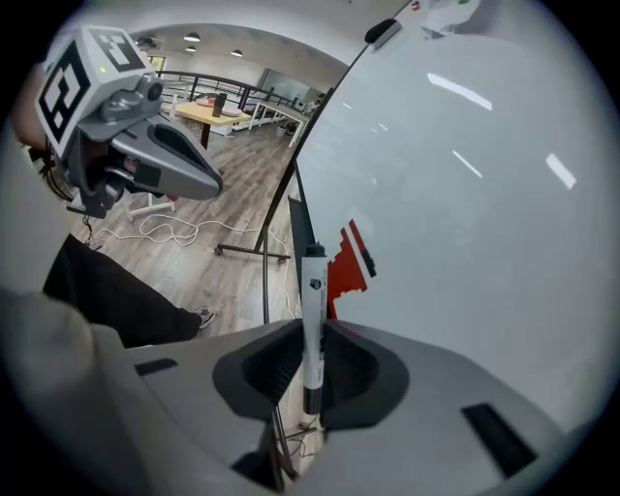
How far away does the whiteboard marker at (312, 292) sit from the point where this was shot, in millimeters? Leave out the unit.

102

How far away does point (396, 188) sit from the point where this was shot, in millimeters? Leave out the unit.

158

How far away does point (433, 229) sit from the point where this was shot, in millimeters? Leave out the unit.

116

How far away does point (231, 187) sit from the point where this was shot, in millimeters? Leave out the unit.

1420

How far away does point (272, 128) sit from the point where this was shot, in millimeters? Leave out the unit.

3314

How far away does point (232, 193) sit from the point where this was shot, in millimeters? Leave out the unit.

1382

